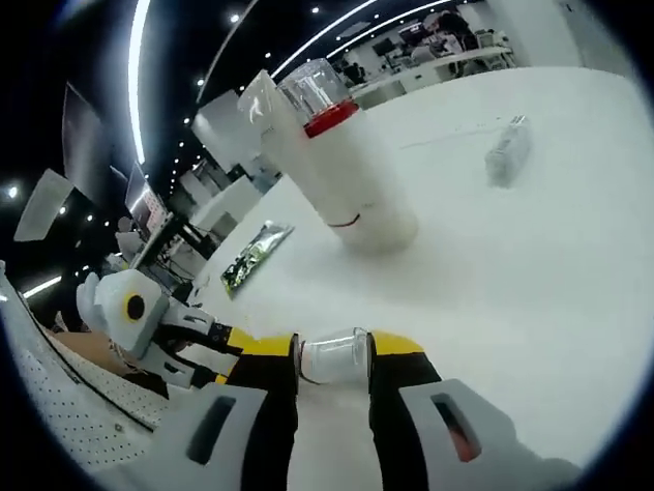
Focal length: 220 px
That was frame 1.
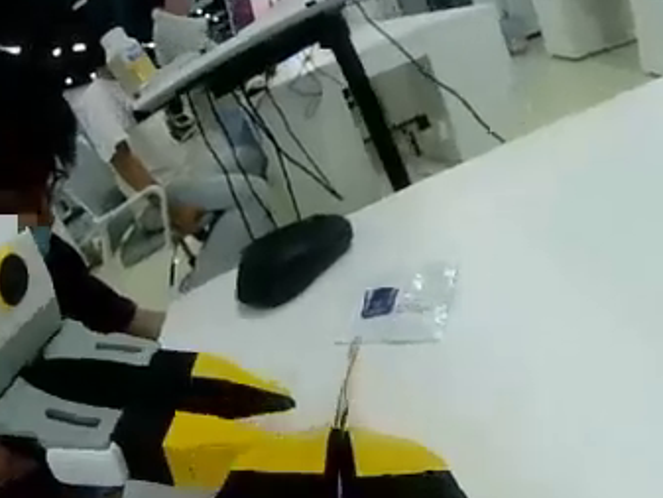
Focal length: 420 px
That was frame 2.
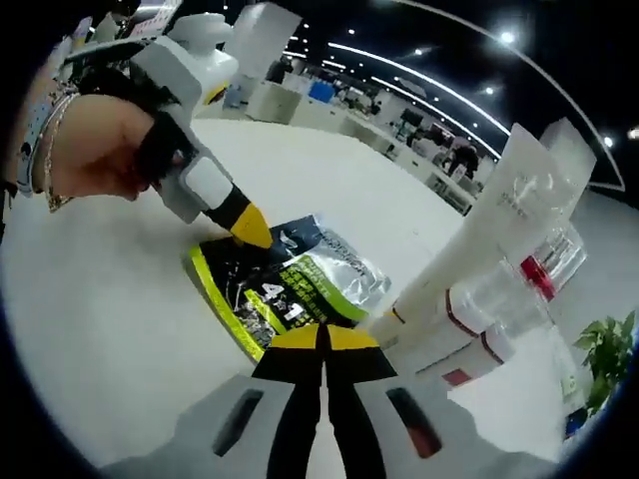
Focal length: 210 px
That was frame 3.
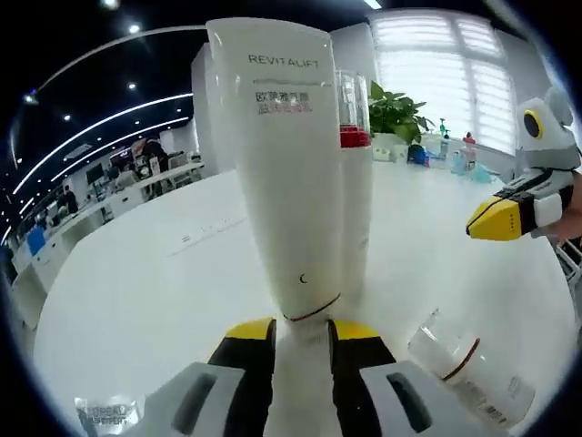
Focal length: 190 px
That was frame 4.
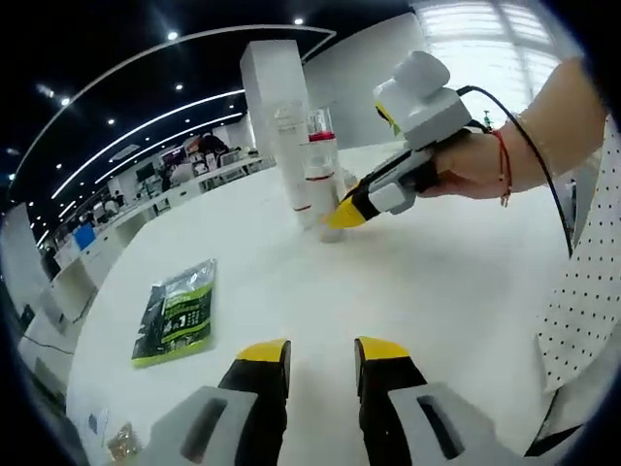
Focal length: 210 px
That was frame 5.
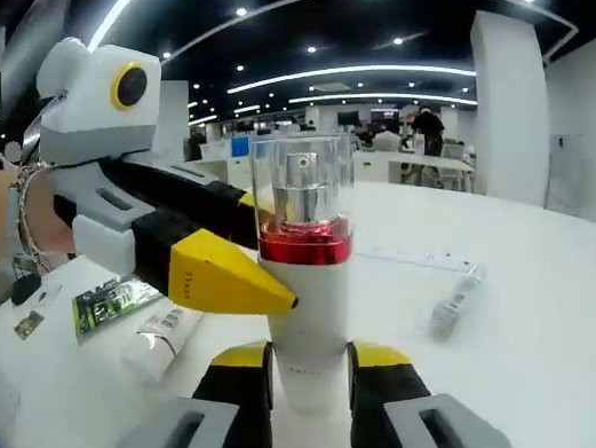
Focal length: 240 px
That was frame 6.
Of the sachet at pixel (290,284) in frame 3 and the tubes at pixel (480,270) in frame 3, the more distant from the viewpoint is the sachet.
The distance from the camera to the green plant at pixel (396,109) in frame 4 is 60.7 cm.
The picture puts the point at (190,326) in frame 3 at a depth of 11.3 cm.
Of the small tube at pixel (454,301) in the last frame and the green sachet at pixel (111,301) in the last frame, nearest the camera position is the small tube.
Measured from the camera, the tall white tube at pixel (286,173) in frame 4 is 6.8 cm away.
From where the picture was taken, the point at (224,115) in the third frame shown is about 283.2 cm away.
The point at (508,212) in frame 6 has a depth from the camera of 53.3 cm.
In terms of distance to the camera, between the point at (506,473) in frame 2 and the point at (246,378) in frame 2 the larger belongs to the point at (246,378) in frame 2.
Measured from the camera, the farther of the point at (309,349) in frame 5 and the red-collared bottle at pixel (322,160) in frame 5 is the red-collared bottle at pixel (322,160) in frame 5.
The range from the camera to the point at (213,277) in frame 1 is 45.7 cm.
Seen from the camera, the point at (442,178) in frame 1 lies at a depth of 22.8 cm.
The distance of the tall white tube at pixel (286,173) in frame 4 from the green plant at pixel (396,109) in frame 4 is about 82.7 cm.
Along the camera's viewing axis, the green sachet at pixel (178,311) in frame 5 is 18.4 cm out.
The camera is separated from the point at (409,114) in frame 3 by 445.9 cm.
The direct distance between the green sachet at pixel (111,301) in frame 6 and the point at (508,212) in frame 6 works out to 95.2 cm.
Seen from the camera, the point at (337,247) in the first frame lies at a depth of 25.7 cm.
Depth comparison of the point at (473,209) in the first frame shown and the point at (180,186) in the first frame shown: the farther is the point at (180,186) in the first frame shown.
